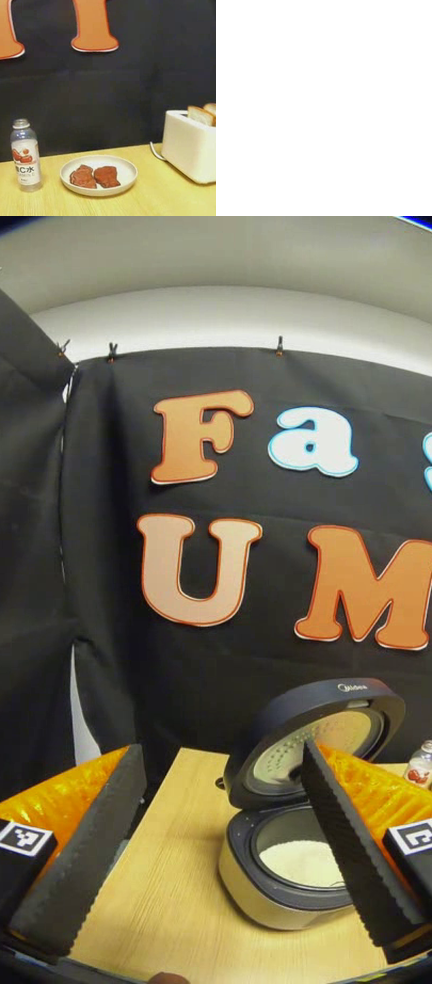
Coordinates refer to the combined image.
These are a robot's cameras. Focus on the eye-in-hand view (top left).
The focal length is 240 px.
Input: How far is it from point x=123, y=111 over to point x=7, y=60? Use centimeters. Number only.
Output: 44.4
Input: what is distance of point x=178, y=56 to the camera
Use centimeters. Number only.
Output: 89.2
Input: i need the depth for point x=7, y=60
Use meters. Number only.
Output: 0.715
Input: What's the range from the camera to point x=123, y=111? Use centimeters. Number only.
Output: 86.5
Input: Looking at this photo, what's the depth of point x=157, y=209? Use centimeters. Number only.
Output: 45.5
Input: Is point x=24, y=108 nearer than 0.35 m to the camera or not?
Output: nope
